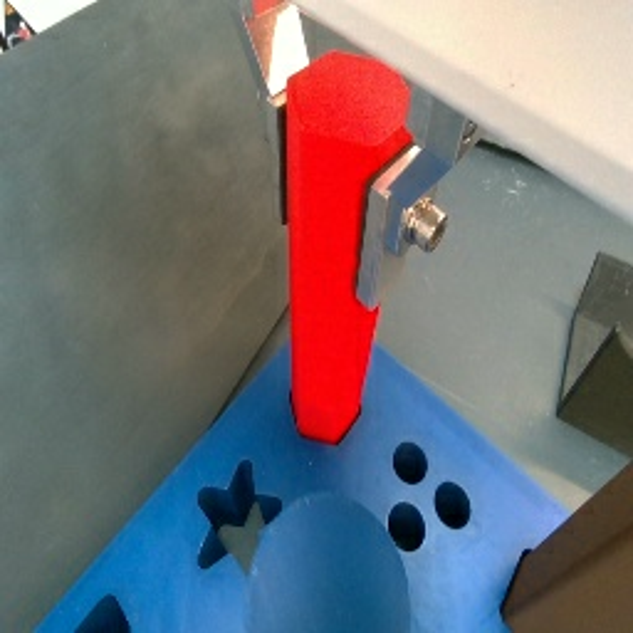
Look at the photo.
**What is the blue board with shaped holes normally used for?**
It is normally used for fitting matching shaped pegs or blocks into its holes.

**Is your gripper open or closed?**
Closed around the red block

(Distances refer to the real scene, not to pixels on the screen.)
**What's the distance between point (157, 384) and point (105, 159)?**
approximately 114 millimetres

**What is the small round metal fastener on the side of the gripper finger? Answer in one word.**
Screw

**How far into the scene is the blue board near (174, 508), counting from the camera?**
approximately 207 millimetres

